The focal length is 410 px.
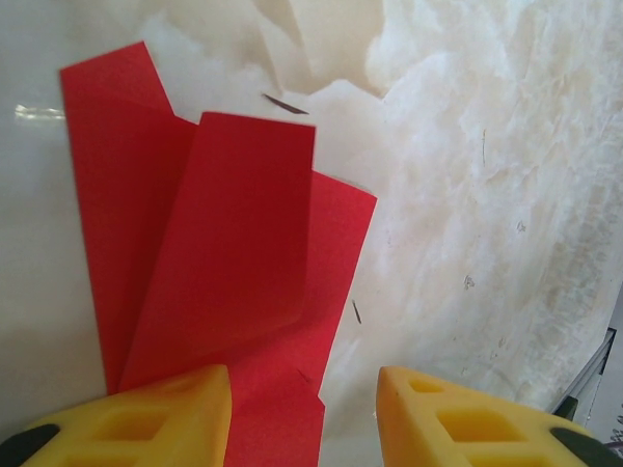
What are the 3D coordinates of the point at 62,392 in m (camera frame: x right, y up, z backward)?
(-0.043, -0.027, -0.068)

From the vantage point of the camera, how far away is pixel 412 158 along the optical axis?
124mm

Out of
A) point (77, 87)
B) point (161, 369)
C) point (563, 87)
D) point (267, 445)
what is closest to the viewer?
point (77, 87)

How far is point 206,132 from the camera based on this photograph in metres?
0.072

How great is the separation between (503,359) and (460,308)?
0.093 metres

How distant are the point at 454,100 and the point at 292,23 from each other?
0.071 metres

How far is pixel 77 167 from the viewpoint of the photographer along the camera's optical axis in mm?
61

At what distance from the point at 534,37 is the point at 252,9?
0.446 feet

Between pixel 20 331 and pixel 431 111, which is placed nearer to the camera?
pixel 20 331

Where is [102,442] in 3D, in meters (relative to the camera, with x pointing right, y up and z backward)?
(-0.031, -0.031, -0.059)

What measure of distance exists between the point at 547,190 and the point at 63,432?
237 millimetres

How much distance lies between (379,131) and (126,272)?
7.2cm

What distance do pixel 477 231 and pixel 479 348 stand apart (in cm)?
7.3

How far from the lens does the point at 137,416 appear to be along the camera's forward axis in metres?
0.070

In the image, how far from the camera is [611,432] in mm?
640

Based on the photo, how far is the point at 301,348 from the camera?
0.107m

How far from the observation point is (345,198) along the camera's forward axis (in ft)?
0.346

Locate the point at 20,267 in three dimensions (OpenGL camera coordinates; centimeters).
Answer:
(-4.3, -0.5, -5.9)

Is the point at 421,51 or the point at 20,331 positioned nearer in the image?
the point at 20,331

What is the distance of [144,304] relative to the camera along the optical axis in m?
0.073

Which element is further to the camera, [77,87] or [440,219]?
[440,219]

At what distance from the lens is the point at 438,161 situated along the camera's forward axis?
0.134 metres

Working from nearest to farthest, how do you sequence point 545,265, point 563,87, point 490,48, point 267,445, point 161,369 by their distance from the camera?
1. point 161,369
2. point 267,445
3. point 490,48
4. point 563,87
5. point 545,265
